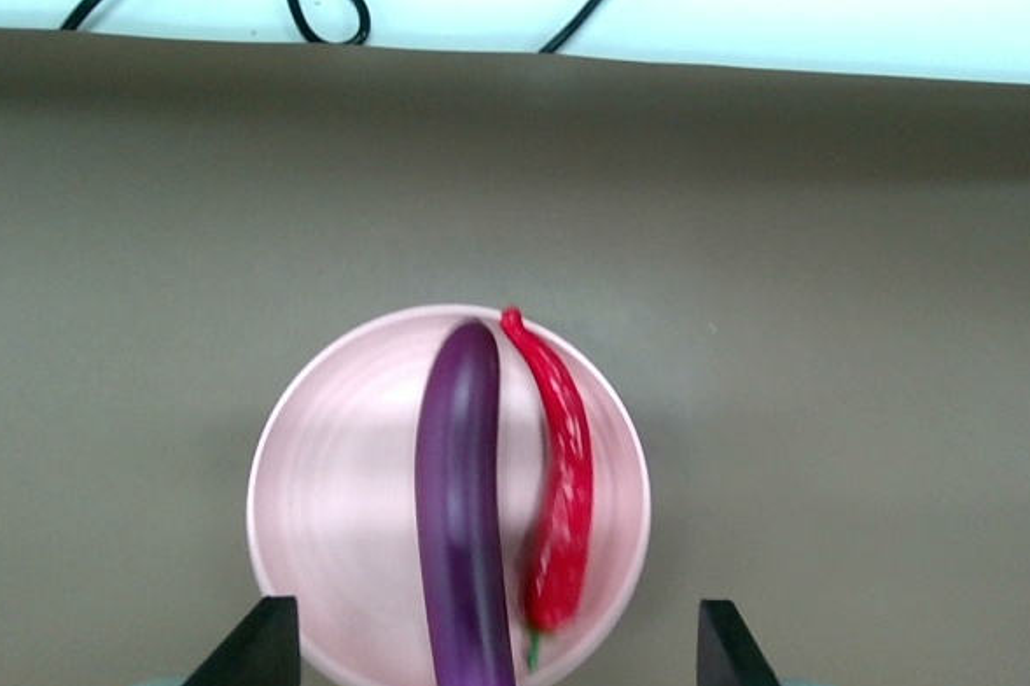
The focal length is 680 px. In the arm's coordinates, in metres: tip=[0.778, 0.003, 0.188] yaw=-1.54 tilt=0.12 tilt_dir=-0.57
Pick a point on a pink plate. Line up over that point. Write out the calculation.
Pink plate: at (331, 492)
Going straight down, the gripper lands at: (500, 486)
Offset right in the image ≈ -0.087 m
Offset up in the image ≈ -0.004 m
Image right, in the arm's axes = (cos(yaw), sin(yaw)) = (cos(-1.54), sin(-1.54)) = (0.031, -1.000)
Image up, in the arm's axes = (-sin(yaw), cos(yaw)) = (1.000, 0.031)
Move = offset right * image right + offset up * image up = -0.087 * (0.031, -1.000) + (-0.004) * (1.000, 0.031) = (-0.007, 0.087) m
Target = tip + move = (0.778, 0.003) + (-0.007, 0.087) = (0.771, 0.090) m
Distance to move = sqrt((-0.007)^2 + 0.087^2) = 0.087 m
Lined up before moving (within 0.02 m)? 0.087 >= 0.02, so no
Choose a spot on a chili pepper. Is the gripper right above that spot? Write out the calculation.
Chili pepper: at (556, 562)
Going straight down, the gripper lands at: (500, 486)
Offset right in the image ≈ 0.027 m
Offset up in the image ≈ -0.037 m
Image right, in the arm's axes = (cos(yaw), sin(yaw)) = (cos(-1.54), sin(-1.54)) = (0.031, -1.000)
Image up, in the arm's axes = (-sin(yaw), cos(yaw)) = (1.000, 0.031)
Move = offset right * image right + offset up * image up = 0.027 * (0.031, -1.000) + (-0.037) * (1.000, 0.031) = (-0.036, -0.028) m
Target = tip + move = (0.778, 0.003) + (-0.036, -0.028) = (0.742, -0.025) m
Distance to move = sqrt((-0.036)^2 + (-0.028)^2) = 0.046 m
Lined up (within 0.02 m)? 0.046 >= 0.02, so no
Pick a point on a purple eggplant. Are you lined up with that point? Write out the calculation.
Purple eggplant: at (459, 419)
Going straight down, the gripper lands at: (500, 486)
Offset right in the image ≈ -0.019 m
Offset up in the image ≈ 0.035 m
Image right, in the arm's axes = (cos(yaw), sin(yaw)) = (cos(-1.54), sin(-1.54)) = (0.031, -1.000)
Image up, in the arm's axes = (-sin(yaw), cos(yaw)) = (1.000, 0.031)
Move = offset right * image right + offset up * image up = -0.019 * (0.031, -1.000) + 0.035 * (1.000, 0.031) = (0.034, 0.020) m
Target = tip + move = (0.778, 0.003) + (0.034, 0.020) = (0.812, 0.023) m
Distance to move = sqrt(0.034^2 + 0.020^2) = 0.039 m
Lined up (within 0.02 m)? 0.039 >= 0.02, so no
